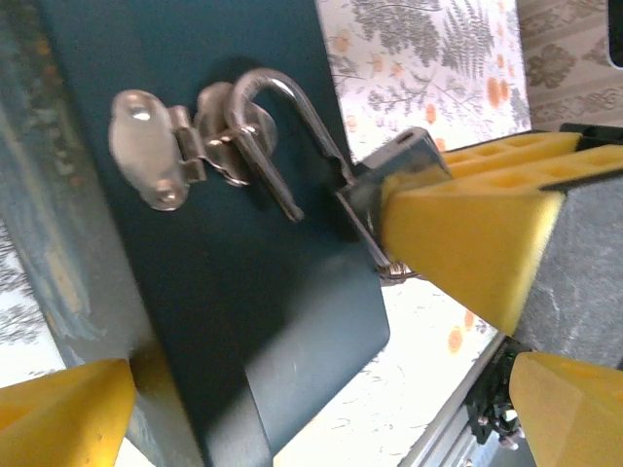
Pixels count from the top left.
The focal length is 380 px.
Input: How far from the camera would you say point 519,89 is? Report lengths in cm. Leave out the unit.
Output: 57.1
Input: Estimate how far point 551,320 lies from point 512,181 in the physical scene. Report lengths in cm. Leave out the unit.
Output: 3.4
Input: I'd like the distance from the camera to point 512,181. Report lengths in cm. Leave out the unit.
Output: 9.2
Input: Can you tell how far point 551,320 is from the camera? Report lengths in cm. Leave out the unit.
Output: 8.5
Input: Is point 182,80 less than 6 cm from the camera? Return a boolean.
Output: false
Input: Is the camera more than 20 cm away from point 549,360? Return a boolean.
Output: false
